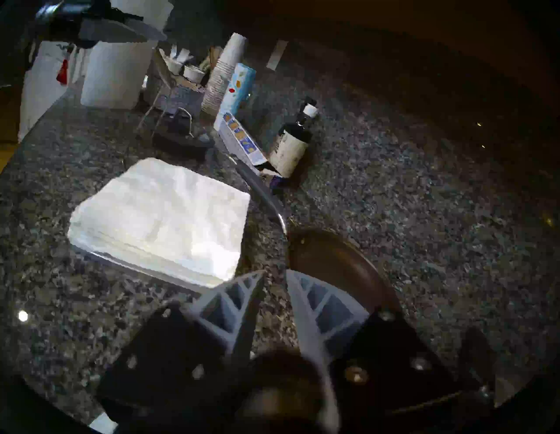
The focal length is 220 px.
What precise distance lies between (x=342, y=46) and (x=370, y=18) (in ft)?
0.343

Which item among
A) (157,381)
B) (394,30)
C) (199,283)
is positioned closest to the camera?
(157,381)

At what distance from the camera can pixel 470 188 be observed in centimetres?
30.2

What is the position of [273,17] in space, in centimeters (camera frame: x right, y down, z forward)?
(-1.0, -81.3, 75.2)

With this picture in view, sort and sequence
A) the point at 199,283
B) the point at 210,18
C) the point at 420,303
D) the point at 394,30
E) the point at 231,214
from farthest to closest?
the point at 210,18, the point at 394,30, the point at 420,303, the point at 231,214, the point at 199,283

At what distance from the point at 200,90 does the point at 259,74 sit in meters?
0.320

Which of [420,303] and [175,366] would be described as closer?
[175,366]

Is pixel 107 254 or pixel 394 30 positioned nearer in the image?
pixel 107 254

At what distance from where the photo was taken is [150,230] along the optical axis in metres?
0.206

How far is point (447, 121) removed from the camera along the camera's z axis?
1.079 ft

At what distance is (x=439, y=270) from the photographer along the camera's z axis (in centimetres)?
33.4

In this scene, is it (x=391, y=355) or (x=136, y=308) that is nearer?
(x=391, y=355)

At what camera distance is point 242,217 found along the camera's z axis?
0.960ft

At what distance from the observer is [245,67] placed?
57.2 centimetres

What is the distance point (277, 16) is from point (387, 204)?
86.9 cm

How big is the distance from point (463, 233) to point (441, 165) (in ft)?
0.399

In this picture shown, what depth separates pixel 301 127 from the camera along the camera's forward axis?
1.563 feet

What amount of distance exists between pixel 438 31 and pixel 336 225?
1.495 ft

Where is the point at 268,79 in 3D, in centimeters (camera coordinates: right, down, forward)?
(-2.8, -50.7, 75.4)

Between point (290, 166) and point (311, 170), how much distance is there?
86mm

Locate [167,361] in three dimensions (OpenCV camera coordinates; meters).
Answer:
(-0.031, 0.041, 0.053)

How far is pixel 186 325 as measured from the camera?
0.067 metres

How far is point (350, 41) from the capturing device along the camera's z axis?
0.485 m
